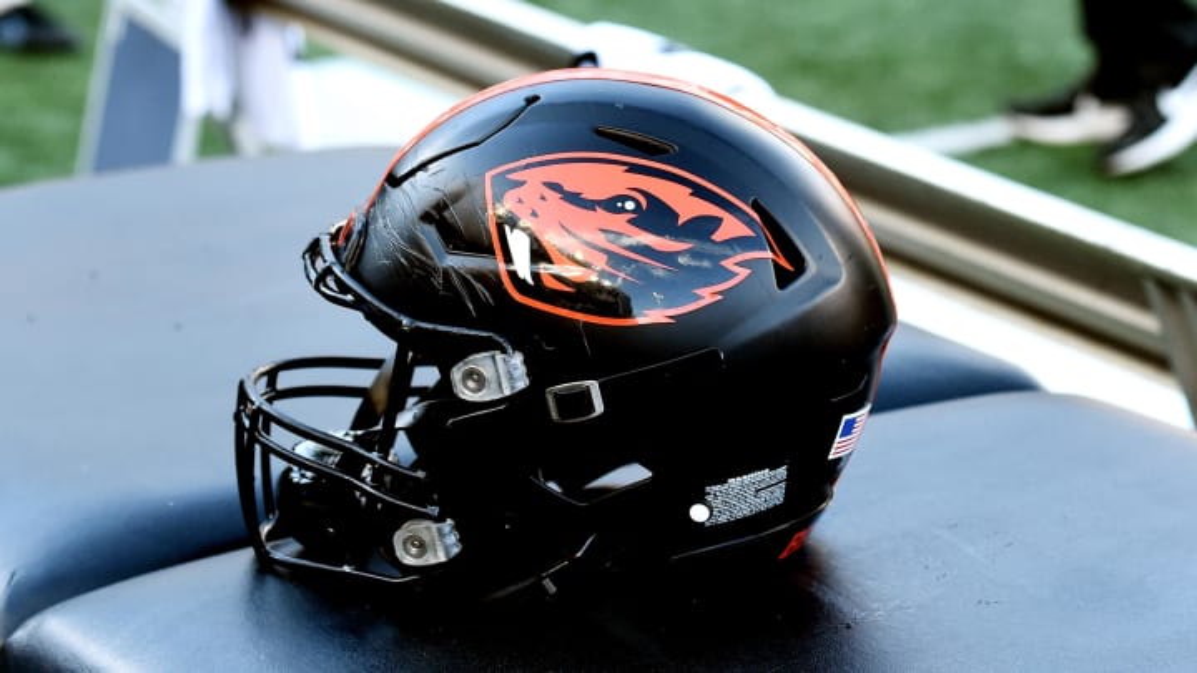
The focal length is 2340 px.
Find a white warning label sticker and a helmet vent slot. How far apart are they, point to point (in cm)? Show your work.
White warning label sticker: pixel (745, 496), depth: about 127.7 cm
Helmet vent slot: pixel (780, 248), depth: about 123.9 cm
Gap across the image: about 13.4 cm
Depth gap = 127.7 - 123.9 = 3.8 cm
Straight-line distance = sqrt(gap across the image^2 + depth gap^2) = sqrt(13.4^2 + 3.8^2) = 13.9 cm
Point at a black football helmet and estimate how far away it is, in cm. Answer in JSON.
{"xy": [576, 348], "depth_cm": 123.7}
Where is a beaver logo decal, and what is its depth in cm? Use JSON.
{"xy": [617, 236], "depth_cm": 123.0}
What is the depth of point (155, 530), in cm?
134.7
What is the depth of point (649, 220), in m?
1.23
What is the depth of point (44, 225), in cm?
172.4
